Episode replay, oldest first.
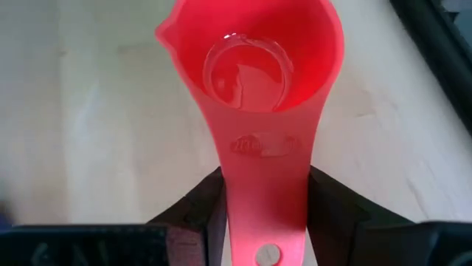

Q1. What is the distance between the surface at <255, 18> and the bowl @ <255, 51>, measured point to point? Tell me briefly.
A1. Around 0.7 in.

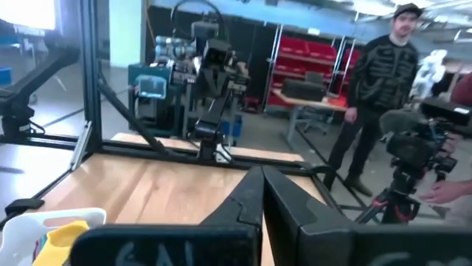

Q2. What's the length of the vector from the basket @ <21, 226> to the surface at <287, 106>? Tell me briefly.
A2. I'd say 142.7 in.

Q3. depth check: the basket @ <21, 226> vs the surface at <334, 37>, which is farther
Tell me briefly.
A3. The farther one is the surface at <334, 37>.

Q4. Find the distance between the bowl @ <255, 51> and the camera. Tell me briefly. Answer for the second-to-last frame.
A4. Approximately 5.2 in.

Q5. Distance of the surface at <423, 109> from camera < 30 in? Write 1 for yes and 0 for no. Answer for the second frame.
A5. 0

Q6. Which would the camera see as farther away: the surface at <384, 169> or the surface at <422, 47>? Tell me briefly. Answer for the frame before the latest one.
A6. The surface at <422, 47>, I'd say.

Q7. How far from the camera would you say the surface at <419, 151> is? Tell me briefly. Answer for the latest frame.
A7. The depth is 40.6 in.

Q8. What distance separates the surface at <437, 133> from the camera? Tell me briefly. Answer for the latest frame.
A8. Around 38.8 in.

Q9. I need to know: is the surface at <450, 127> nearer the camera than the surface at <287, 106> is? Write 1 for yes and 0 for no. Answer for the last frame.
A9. 1

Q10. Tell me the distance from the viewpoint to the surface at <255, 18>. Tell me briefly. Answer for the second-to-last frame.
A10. Looks like 4.8 in.

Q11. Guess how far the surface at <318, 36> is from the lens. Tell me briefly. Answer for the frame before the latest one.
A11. Looks like 4.3 in.

